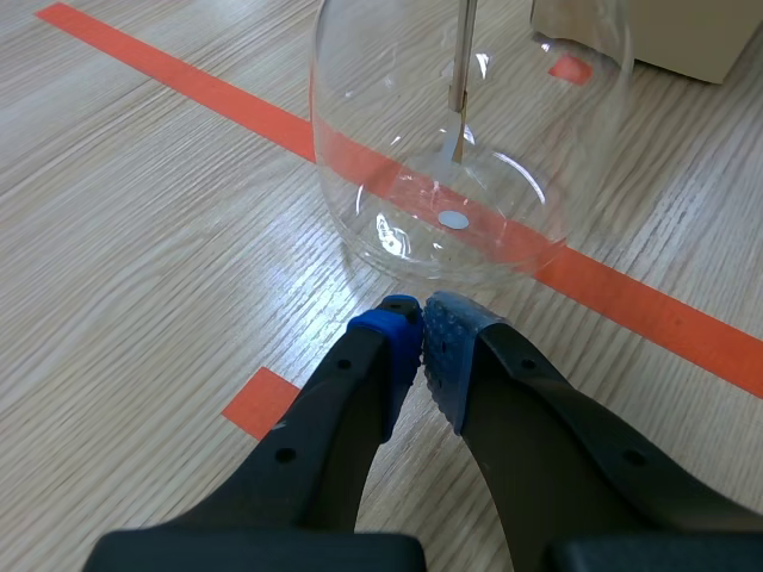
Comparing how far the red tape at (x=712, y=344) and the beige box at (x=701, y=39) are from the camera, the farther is the beige box.
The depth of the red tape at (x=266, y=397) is 15.0 cm.
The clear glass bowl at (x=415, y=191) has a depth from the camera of 19.3 cm.
